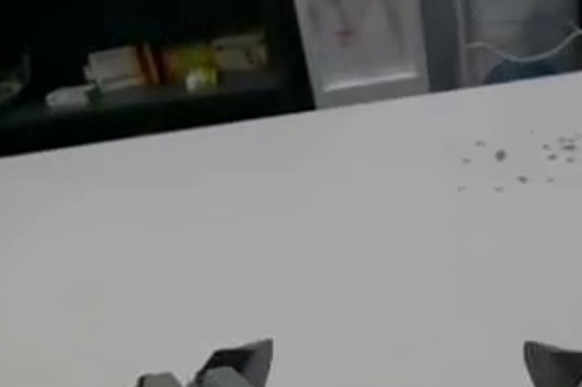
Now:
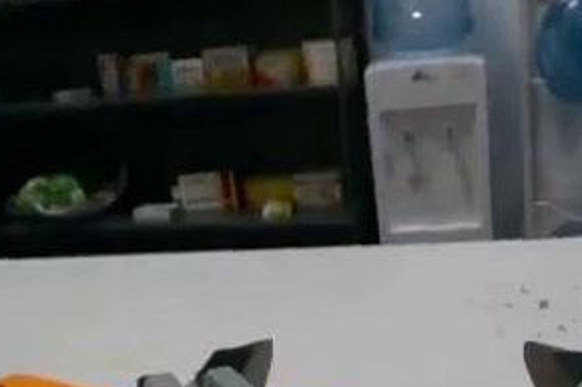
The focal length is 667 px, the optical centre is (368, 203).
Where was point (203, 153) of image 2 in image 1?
[111, 25]
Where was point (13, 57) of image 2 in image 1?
out of view
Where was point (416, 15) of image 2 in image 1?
out of view
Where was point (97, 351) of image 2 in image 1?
[26, 264]
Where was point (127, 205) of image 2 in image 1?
[38, 92]
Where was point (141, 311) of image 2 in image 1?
[68, 213]
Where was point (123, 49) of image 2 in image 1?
out of view
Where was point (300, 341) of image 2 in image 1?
[248, 227]
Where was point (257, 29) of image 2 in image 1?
out of view
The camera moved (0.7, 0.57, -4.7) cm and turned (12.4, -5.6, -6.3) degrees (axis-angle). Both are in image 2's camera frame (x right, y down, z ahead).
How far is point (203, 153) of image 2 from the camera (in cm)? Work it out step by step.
In image 1: (111, 25)
Lens distortion: small
Corrected for the turn = (111, 25) rotated by (-12.4, 5.6, 6.3) degrees = (203, 155)
Shift in y = 155 - 153 = 2 px, too small to triangulate
Depth ≈ 214.8 cm
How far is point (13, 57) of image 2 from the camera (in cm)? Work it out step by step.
In image 1: out of view, so can't triangulate
Depth ≈ 218.6 cm
